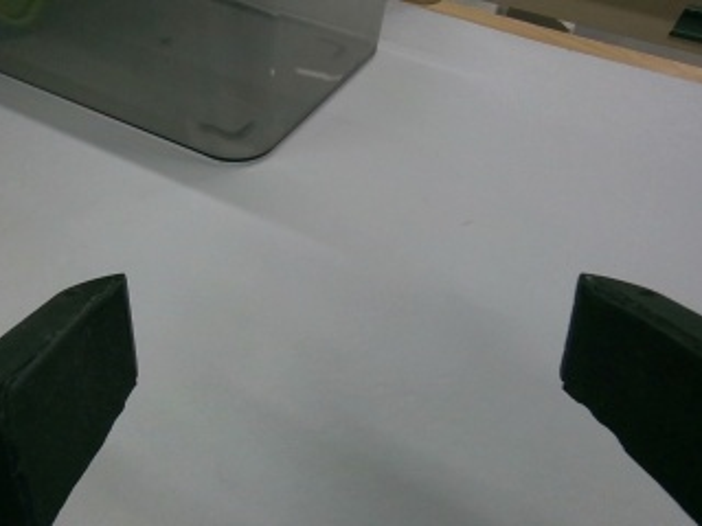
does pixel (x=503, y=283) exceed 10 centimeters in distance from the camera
Yes
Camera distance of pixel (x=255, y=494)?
12 centimeters
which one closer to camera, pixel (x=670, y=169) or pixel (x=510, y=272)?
Pixel (x=510, y=272)
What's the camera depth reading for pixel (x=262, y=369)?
15 centimeters
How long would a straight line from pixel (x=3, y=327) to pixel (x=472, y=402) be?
15 centimeters
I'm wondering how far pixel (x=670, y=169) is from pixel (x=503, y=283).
14 centimeters
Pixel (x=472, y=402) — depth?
15 centimeters
